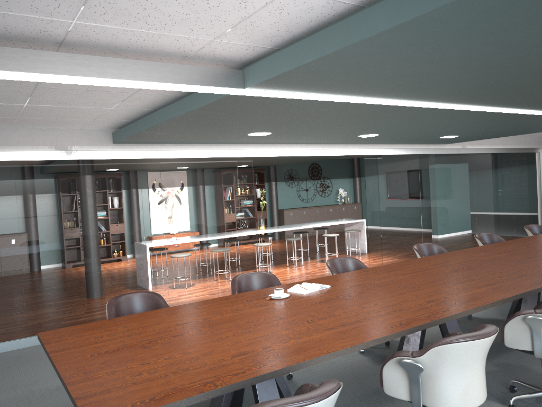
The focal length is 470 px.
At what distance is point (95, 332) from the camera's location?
104 inches

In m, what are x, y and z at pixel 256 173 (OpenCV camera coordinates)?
(-0.40, -0.84, 12.93)

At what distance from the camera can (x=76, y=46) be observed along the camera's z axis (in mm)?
2255

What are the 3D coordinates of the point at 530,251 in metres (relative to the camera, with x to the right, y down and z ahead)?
(2.48, 0.46, 4.49)

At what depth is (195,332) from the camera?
2541mm

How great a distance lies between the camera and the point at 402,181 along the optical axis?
776 cm

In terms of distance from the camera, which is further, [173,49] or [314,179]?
[314,179]

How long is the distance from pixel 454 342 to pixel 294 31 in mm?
1593

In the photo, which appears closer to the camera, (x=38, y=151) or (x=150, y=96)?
(x=150, y=96)

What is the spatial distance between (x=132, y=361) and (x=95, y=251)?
10.6 feet

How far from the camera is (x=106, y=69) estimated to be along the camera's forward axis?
2.27 meters

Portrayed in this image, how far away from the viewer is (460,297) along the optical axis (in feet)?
9.63

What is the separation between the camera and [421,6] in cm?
164

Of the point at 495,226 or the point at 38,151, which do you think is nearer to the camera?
the point at 38,151

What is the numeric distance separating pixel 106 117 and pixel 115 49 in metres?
2.12

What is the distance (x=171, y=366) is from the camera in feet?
6.73

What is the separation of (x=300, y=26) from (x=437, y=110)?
2242mm

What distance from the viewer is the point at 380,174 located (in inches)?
295

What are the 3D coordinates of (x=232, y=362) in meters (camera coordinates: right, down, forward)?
(-0.17, 0.70, 2.06)

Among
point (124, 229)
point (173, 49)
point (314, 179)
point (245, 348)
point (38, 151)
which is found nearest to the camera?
point (245, 348)

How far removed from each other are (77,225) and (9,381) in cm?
169

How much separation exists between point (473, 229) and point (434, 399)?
7.35 meters

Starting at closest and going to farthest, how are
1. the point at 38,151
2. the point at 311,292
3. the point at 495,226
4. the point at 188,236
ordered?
1. the point at 311,292
2. the point at 38,151
3. the point at 188,236
4. the point at 495,226
